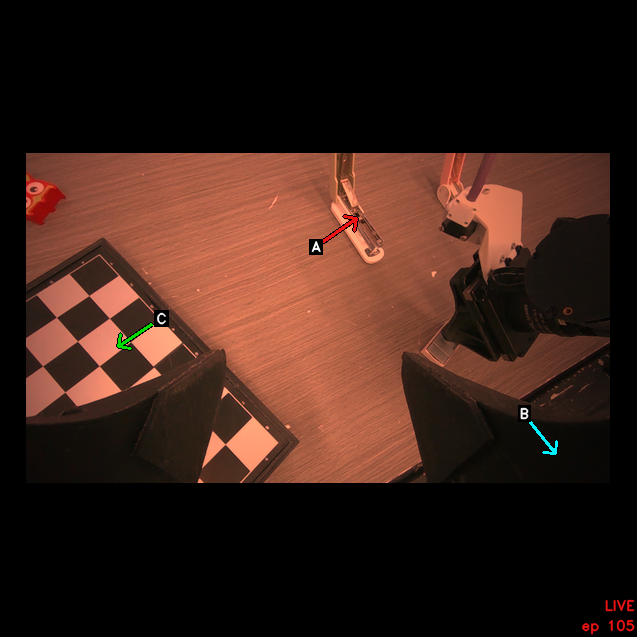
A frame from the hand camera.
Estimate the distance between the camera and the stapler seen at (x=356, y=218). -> Roughly 38.5 centimetres.
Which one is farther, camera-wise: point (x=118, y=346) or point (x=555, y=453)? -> It's point (x=118, y=346).
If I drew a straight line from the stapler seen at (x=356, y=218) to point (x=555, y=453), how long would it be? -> ~36.6 centimetres
